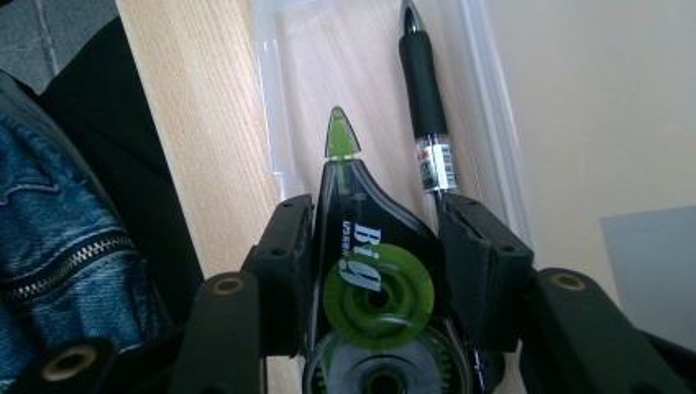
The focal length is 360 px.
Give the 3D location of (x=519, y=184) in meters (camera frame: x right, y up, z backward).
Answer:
(0.060, 0.005, -0.124)

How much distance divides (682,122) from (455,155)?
7.4 centimetres

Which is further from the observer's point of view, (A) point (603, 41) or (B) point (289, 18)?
(B) point (289, 18)

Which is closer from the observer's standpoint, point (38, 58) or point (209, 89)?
point (209, 89)

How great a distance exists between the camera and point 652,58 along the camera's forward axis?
0.398 ft

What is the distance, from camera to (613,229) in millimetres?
117

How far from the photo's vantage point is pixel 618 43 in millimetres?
124

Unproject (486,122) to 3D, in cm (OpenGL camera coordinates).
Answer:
(5.0, 2.7, -12.8)

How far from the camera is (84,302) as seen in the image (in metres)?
0.166

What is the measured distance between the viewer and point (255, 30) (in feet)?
0.481

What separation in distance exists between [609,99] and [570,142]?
2.0cm

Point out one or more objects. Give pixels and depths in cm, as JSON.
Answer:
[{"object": "black pen", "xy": [422, 99], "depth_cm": 12.5}, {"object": "green correction tape", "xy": [373, 271], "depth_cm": 8.7}]

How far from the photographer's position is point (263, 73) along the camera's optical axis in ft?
0.473

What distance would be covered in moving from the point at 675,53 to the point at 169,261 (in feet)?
0.798

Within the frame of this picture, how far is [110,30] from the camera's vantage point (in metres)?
0.254

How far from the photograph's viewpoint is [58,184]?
195 mm

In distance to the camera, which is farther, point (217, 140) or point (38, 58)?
point (38, 58)

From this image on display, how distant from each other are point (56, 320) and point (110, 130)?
0.125m
